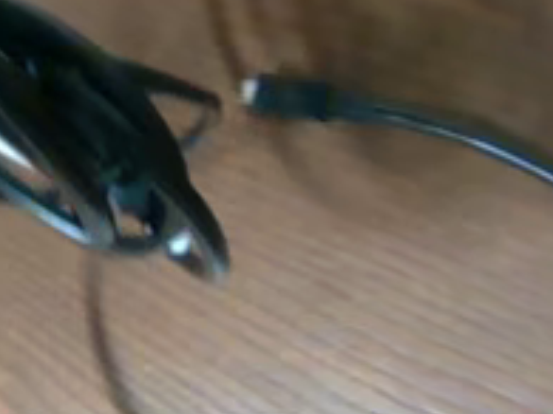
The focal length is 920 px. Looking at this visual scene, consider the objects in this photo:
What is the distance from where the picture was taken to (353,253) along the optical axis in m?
0.230

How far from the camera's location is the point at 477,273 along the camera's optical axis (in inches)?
8.52

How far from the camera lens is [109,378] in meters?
0.248

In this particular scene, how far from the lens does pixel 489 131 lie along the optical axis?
0.224 metres

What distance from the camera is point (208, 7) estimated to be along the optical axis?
26.7 centimetres

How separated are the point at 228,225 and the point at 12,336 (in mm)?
75

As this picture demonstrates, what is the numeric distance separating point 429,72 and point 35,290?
127mm

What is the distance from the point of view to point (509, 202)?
0.713ft

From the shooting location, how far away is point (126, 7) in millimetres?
280

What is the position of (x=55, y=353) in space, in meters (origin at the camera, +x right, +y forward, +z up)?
(-0.063, 0.258, -0.041)

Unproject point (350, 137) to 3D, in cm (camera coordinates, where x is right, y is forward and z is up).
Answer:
(1.8, 23.8, 1.8)

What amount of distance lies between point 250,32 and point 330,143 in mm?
43

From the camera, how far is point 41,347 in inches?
10.22

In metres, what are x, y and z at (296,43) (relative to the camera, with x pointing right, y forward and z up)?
(0.005, 0.252, 0.044)

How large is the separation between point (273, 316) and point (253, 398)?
2.1 centimetres

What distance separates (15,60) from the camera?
12.4 cm
